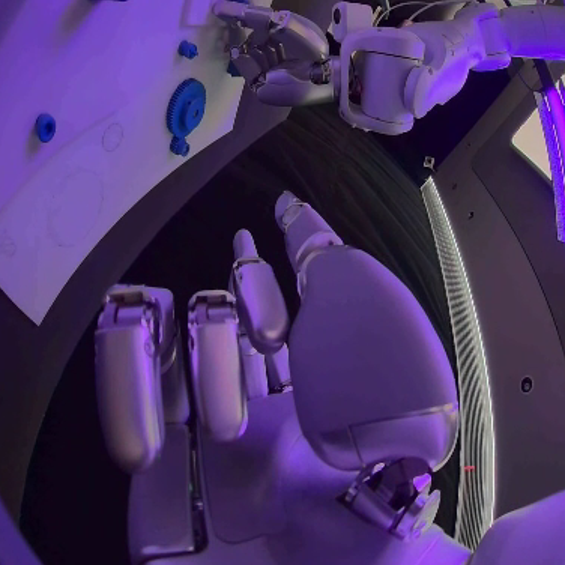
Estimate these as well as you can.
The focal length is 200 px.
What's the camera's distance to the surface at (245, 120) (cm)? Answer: 39 cm
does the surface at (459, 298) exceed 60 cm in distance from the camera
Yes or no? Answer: yes
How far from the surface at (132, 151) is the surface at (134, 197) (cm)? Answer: 5 cm
